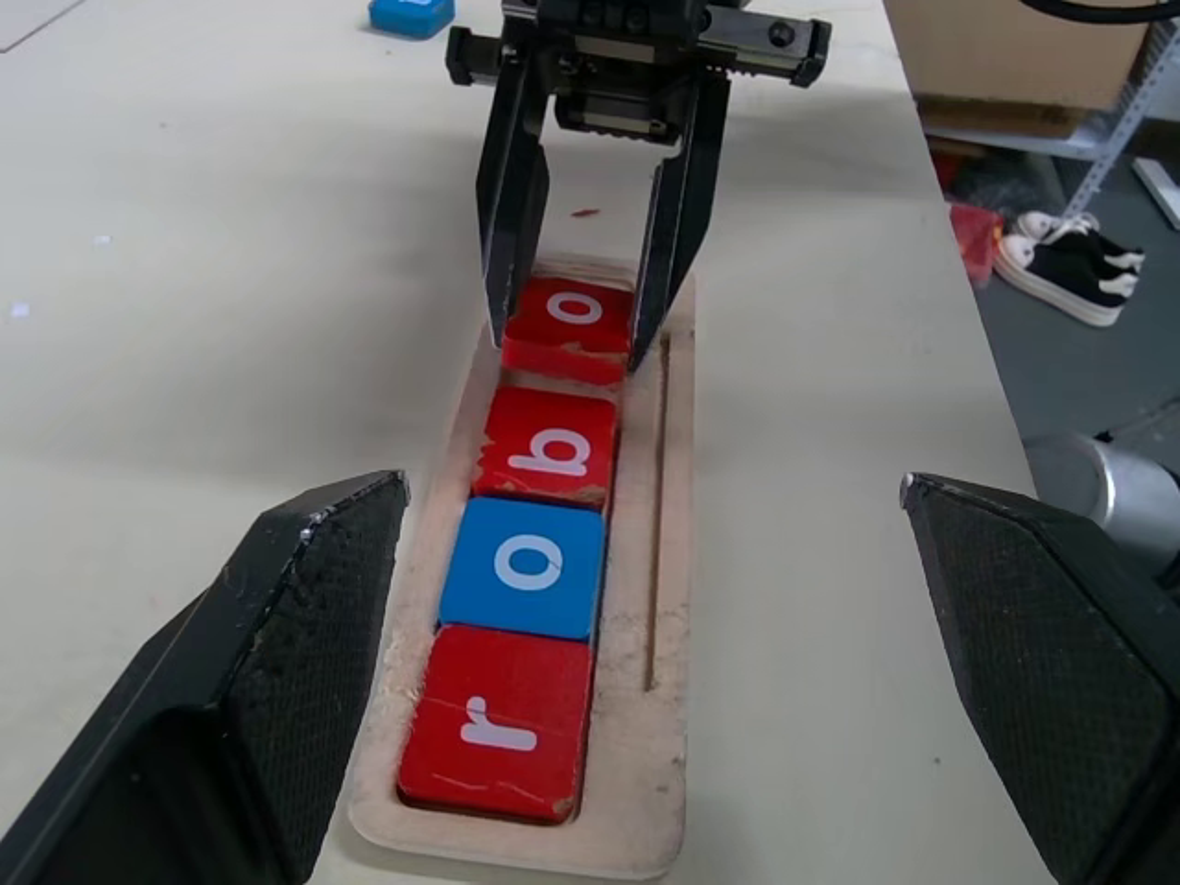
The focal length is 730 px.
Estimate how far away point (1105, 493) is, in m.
0.32
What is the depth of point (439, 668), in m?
0.14
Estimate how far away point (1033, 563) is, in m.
0.07
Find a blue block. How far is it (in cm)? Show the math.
Pixel: (526, 561)
Edges: (453, 559), (599, 577)
Span in the image = sqrt((599 - 453)^2 + (577 - 559)^2) = 147 px
Physical span ≈ 3.1 cm
Distance = focal length * physical span / span in the image = 730 * 3.1 / 147 = 15.4 cm
